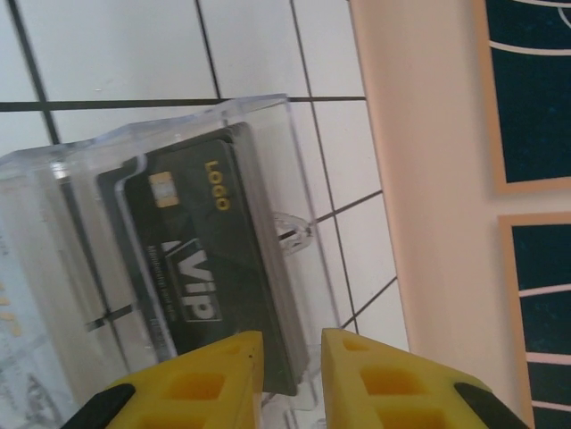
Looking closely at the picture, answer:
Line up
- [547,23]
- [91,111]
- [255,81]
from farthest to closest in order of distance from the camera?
1. [547,23]
2. [255,81]
3. [91,111]

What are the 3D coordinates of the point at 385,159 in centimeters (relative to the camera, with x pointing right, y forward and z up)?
(11.1, 39.0, 6.5)

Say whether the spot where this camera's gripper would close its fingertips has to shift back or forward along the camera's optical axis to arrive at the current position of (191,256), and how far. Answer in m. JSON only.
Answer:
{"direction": "forward", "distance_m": 0.017}

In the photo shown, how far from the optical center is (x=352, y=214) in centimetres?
33.5

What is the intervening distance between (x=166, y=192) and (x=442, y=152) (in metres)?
0.334

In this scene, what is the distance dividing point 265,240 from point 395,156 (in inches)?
12.70

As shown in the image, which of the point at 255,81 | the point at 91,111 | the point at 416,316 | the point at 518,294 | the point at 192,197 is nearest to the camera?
the point at 192,197

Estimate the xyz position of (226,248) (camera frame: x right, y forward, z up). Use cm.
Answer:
(-1.8, 10.7, -0.9)

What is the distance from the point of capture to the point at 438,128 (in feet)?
1.193

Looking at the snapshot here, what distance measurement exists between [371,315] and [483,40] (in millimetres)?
279

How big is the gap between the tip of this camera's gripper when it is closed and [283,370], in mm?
23

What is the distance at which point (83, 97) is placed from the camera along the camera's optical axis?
0.163 m

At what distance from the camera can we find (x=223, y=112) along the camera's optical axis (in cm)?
22.5

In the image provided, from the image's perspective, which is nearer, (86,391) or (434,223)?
(86,391)

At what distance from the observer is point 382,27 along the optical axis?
370mm

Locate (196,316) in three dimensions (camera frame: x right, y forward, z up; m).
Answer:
(-0.029, 0.116, -0.032)

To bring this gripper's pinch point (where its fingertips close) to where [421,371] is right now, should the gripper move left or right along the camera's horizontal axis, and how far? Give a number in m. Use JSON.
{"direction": "right", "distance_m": 0.024}

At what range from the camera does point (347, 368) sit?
6.9cm

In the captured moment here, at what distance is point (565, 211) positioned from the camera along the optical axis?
31.8 centimetres

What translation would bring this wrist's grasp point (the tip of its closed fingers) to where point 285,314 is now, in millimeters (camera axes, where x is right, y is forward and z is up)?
(-2, 19, 4)

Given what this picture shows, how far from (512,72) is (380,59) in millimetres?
126

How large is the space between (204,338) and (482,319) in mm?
368

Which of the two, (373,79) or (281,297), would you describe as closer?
(281,297)

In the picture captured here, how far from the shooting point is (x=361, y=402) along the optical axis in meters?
0.058

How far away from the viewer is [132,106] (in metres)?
0.181

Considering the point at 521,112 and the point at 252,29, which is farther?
the point at 521,112
